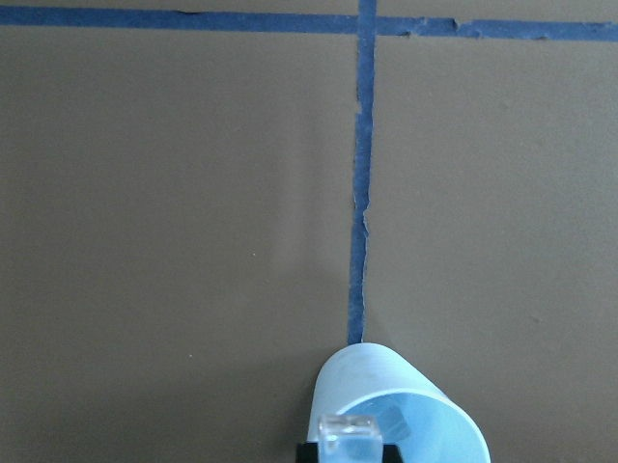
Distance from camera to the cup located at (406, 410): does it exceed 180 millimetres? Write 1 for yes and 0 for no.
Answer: 1
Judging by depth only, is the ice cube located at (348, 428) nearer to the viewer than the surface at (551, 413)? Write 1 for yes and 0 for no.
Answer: 1
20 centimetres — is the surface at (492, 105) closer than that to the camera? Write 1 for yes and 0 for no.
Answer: 0
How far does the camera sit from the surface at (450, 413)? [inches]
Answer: 7.9 inches
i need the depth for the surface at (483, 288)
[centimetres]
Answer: 25.8 centimetres
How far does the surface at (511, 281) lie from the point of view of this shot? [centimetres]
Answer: 25.8 centimetres
